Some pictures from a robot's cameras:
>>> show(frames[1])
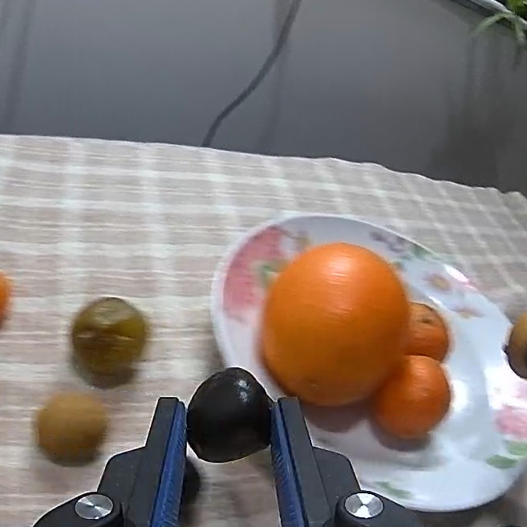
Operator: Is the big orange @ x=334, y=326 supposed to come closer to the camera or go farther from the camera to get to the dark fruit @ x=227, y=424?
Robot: closer
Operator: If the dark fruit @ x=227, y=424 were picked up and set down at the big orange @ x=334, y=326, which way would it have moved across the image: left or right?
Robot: right
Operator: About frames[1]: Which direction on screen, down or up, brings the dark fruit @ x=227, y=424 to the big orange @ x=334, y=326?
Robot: up
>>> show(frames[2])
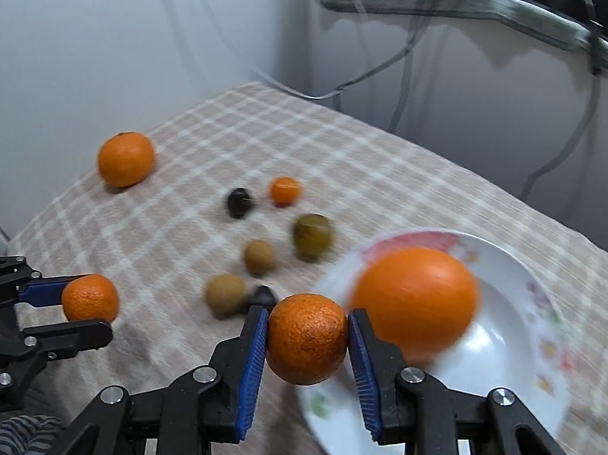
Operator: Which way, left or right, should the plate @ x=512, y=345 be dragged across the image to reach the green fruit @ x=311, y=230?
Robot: left
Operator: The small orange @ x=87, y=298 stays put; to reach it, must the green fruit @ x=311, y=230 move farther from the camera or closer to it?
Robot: closer
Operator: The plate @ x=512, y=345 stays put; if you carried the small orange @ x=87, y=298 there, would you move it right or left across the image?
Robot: right
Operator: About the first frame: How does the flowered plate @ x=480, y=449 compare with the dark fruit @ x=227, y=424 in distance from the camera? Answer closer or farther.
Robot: farther
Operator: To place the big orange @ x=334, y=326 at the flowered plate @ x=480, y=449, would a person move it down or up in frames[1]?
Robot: down
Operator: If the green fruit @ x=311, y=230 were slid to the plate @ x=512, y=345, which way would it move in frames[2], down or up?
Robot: down
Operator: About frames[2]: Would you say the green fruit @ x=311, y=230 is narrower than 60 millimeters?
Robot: yes
